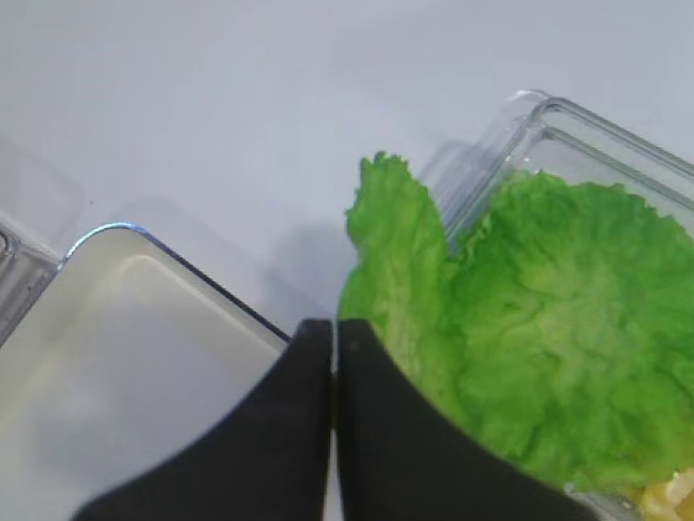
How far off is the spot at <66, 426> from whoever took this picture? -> Maybe 31.3 centimetres.
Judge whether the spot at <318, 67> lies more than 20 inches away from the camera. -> no
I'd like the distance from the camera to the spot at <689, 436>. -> Approximately 22.1 centimetres.
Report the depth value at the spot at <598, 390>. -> It's about 23.3 centimetres away.
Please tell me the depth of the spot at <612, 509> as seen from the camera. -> It's about 22.6 centimetres away.
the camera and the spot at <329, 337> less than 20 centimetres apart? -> yes
